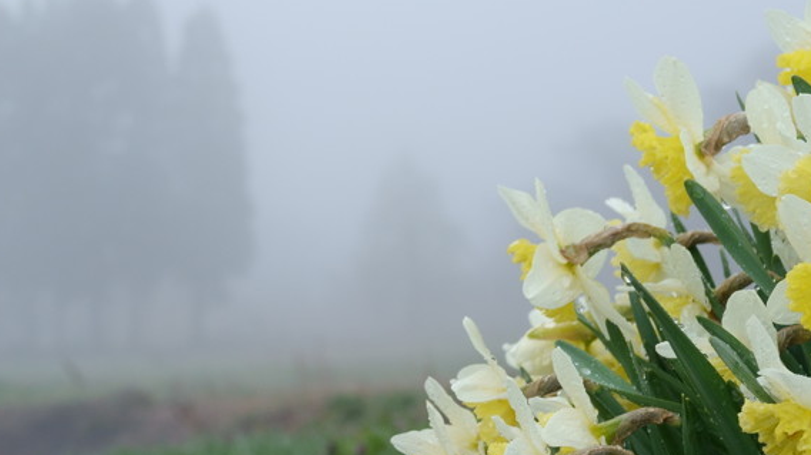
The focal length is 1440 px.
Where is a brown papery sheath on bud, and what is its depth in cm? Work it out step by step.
Location: (613, 240)
Edges: (561, 253), (670, 231)
Apparent size = sqrt((670 - 561)**2 + (253 - 231)**2) = 111 px
True size ~ 5.2 cm
Depth = focal length * true size / apparent size = 1440 * 5.2 / 111 = 67.5 cm
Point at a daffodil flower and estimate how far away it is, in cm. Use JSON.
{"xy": [810, 425], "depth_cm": 56.0}
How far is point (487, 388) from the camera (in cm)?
69.2
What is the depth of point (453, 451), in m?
0.679
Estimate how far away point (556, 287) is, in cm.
68.6
